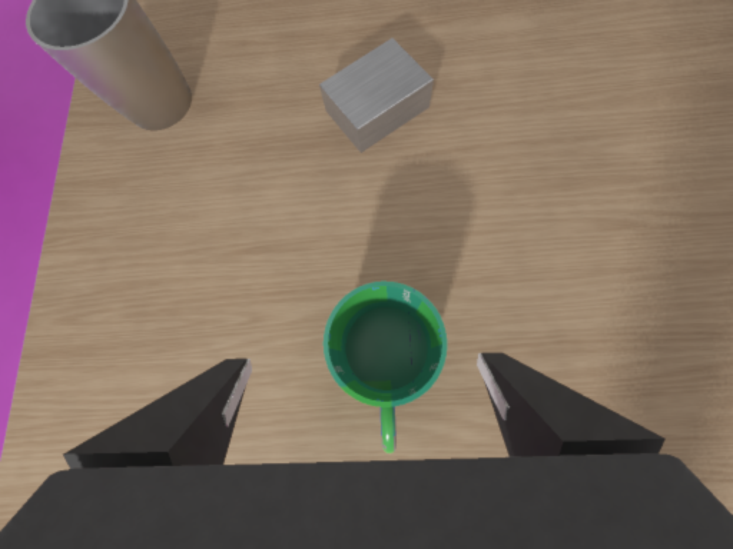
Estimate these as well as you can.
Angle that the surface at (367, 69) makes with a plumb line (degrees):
90 degrees
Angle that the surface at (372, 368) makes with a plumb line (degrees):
90 degrees
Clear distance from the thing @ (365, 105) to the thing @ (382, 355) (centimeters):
15.6 centimetres
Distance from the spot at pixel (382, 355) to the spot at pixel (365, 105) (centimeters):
22.9 centimetres
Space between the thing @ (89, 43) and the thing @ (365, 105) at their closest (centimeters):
14.8 centimetres
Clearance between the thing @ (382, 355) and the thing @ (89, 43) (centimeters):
28.3 centimetres
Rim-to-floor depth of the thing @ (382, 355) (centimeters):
7.8 centimetres
